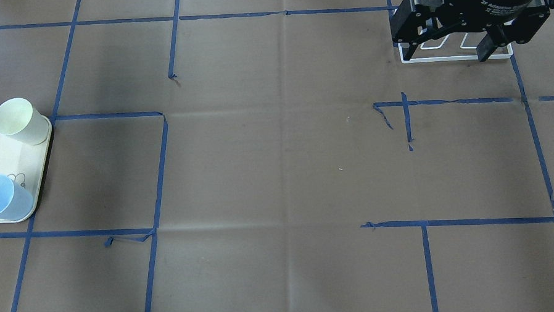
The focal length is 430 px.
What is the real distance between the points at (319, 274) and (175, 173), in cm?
32.8
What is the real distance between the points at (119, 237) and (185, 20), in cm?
49.0
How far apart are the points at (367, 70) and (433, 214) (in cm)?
31.7
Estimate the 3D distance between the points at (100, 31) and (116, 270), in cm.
53.3
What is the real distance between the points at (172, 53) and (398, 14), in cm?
61.4
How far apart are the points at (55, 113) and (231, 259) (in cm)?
48.4
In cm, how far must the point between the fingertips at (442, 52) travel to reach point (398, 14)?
11.1
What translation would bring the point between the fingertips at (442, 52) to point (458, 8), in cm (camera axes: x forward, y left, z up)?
-11.7, 3.0, 2.5
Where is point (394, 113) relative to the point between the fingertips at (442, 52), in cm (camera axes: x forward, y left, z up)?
33.7, -3.5, -7.4
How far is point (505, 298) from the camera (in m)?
0.72
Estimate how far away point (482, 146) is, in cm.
83.0
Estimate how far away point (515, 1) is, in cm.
37.6
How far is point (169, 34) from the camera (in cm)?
98.0
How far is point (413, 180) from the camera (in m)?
0.81
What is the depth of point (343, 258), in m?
0.76
